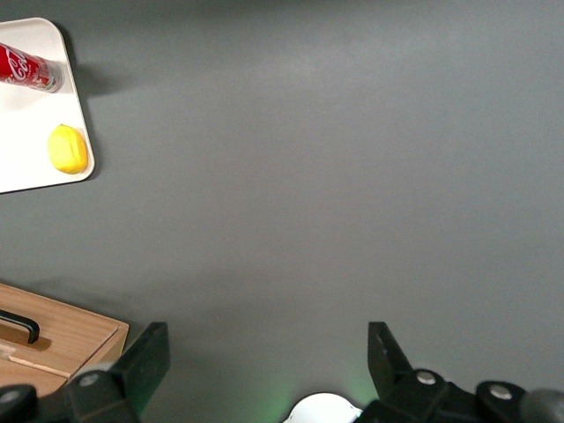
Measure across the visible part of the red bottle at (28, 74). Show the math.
True size ≈ 4.7 cm
Endpoints: (26, 85), (33, 56)
Apparent size = √((33 - 26)² + (85 - 56)²) = 30 px
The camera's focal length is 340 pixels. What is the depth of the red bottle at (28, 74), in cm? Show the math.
Depth = focal length · true size / apparent size = 340 · 4.7 / 30 = 53.3 cm
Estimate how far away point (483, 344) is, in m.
0.695
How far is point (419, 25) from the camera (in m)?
0.578
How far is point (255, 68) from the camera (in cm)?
58.3
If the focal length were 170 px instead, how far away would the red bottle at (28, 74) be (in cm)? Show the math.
Depth = focal length · true size / apparent size = 170 · 4.7 / 30 = 26.6 cm
